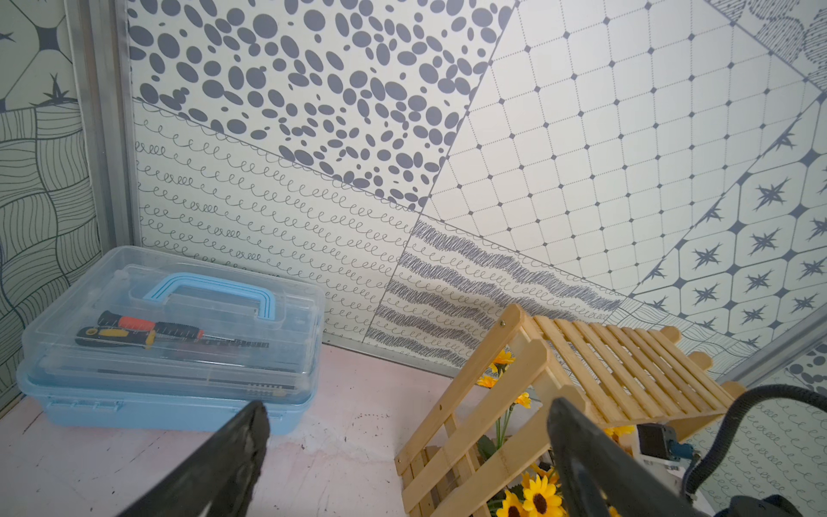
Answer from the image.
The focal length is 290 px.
(1) 0.1 m forward along the gripper axis — would that still leave it short of the sunflower at (541, 496)? Write 1 for yes and 0 for no.
Solution: 0
(2) how much distance between gripper fingers and the toolbox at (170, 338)
Measure in metres. Answer in a sentence.
Solution: I estimate 0.350 m.
(3) My fingers vs the sunflower at (541, 496): how far apart, left to right in metres? Tell me briefly.
Solution: Close to 0.118 m right.
(4) I'd like to know the vertical offset, gripper frame, from my fingers' line to the sunflower at (541, 496). Measure in metres. Tell me briefly.
Solution: Roughly 0.209 m down.
